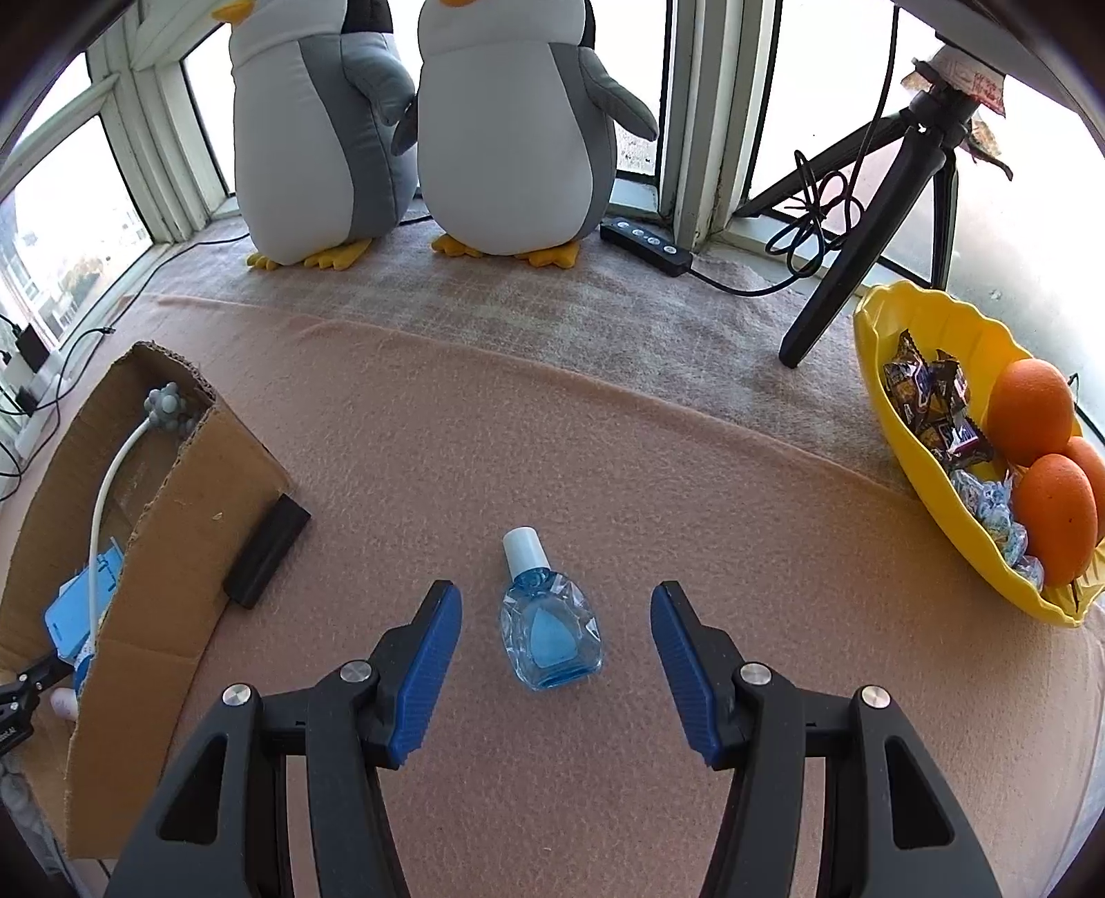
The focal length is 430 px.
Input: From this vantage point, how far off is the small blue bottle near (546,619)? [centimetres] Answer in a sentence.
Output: From where the picture was taken, the small blue bottle near (546,619) is about 13.0 centimetres away.
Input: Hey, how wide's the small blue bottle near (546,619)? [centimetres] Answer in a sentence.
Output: Width-wise, the small blue bottle near (546,619) comes in at 2.9 centimetres.
